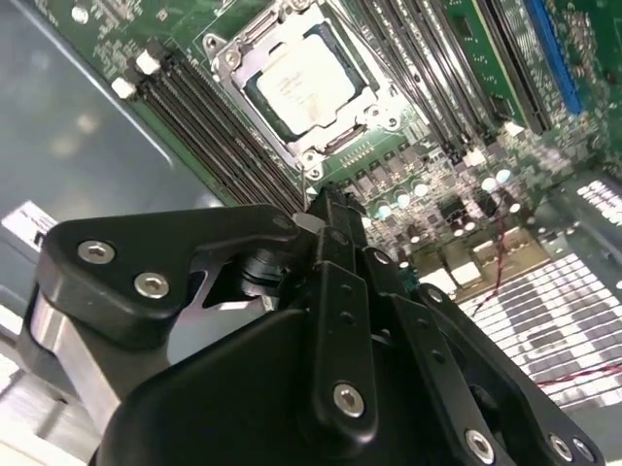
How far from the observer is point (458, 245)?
260mm

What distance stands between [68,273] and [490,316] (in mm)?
227

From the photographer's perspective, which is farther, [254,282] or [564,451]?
[254,282]

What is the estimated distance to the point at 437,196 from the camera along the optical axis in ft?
0.818

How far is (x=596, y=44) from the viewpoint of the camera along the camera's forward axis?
160 mm

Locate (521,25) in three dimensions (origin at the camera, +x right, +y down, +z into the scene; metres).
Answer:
(0.108, -0.105, 0.195)

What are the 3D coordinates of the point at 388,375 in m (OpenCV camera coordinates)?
(0.017, 0.031, 0.081)

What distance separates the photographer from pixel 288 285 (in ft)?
0.372

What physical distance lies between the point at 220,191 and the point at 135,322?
0.195 metres

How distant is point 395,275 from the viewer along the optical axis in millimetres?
118

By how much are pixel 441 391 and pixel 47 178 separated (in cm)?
16.6

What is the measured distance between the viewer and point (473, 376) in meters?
0.097

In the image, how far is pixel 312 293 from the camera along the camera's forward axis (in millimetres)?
92

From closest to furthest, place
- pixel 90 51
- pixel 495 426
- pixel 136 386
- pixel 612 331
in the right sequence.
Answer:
pixel 136 386
pixel 495 426
pixel 612 331
pixel 90 51

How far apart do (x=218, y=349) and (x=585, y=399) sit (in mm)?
184

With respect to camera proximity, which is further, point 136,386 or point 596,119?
point 596,119

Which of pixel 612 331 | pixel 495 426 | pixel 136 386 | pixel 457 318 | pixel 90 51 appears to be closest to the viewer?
pixel 136 386

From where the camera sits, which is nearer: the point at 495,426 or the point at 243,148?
the point at 495,426

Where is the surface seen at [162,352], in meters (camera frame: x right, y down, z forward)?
(-0.027, 0.023, 0.071)

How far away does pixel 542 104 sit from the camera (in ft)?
0.682

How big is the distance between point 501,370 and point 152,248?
8.6cm

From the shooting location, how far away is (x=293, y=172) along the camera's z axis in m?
0.245

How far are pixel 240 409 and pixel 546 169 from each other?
24.5 cm
